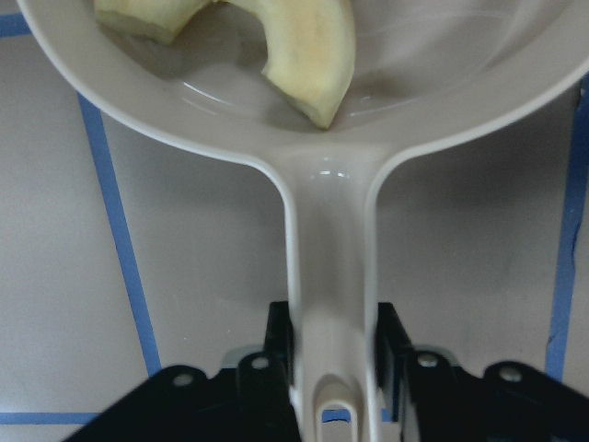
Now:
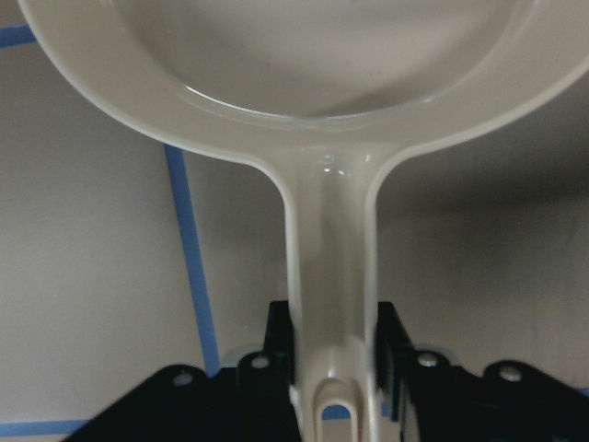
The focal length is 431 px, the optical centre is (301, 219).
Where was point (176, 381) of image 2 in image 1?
on the gripper
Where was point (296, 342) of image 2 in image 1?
moved
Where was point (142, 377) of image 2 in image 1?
[85, 380]
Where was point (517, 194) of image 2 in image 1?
[456, 230]
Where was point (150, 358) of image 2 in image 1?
[93, 364]
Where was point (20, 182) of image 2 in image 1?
out of view
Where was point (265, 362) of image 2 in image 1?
on the gripper
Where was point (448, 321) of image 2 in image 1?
hidden
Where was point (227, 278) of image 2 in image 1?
[166, 295]
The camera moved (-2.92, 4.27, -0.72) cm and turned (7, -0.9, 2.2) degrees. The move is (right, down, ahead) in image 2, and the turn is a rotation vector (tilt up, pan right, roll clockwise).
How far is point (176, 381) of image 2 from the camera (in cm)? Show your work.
In image 1: it moves with the camera, so can't triangulate
Estimated depth: about 10.2 cm
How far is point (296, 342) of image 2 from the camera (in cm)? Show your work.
In image 1: it moved, so can't triangulate
Estimated depth: about 14.7 cm
